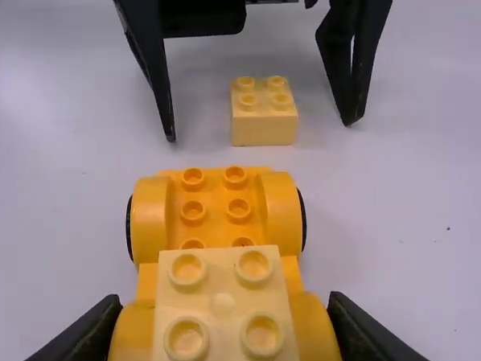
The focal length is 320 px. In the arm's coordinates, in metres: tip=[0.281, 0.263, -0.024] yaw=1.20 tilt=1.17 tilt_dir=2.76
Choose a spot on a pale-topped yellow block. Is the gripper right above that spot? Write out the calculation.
Pale-topped yellow block: pixel (224, 333)
Going straight down, the gripper lands at: (226, 312)
Gap right in the image: about 0.000 m
Gap up in the image: about -0.013 m
Image right, in the arm's axes = (cos(yaw), sin(yaw)) = (cos(1.20), sin(1.20)) = (0.362, 0.932)
Image up, in the arm's axes = (-sin(yaw), cos(yaw)) = (-0.932, 0.362)
Move = gap right * image right + gap up * image up = 0.000 * (0.362, 0.932) + (-0.013) * (-0.932, 0.362) = (0.012, -0.005) m
Goal = tip + move = (0.281, 0.263) + (0.012, -0.005) = (0.293, 0.258) m
Distance to move = sqrt(0.012^2 + (-0.005)^2) = 0.013 m
Lined up (within 0.02 m)? 0.013 < 0.02, so yes
